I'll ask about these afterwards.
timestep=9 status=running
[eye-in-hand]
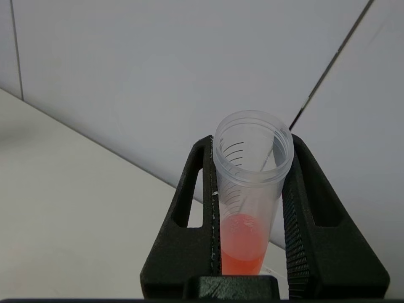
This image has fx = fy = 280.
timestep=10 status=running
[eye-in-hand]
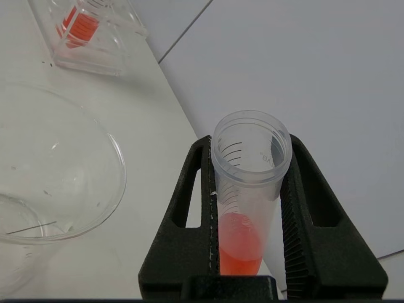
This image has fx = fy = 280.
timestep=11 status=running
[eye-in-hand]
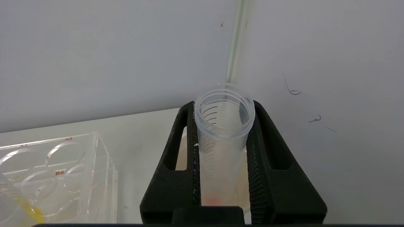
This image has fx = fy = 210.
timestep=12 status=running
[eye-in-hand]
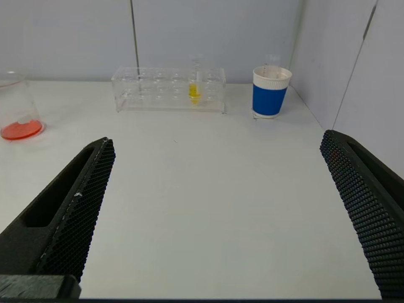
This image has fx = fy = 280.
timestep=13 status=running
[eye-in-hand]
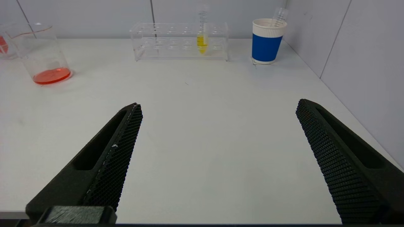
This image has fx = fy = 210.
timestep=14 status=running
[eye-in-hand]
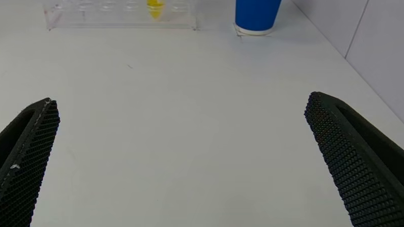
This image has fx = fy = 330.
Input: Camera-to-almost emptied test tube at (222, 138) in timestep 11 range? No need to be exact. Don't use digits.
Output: Ten centimetres
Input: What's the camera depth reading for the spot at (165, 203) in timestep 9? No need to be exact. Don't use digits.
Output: Thirty-nine centimetres
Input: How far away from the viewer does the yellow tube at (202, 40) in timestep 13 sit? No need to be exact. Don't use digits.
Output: Fifty centimetres
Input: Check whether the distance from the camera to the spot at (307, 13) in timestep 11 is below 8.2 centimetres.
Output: Nope
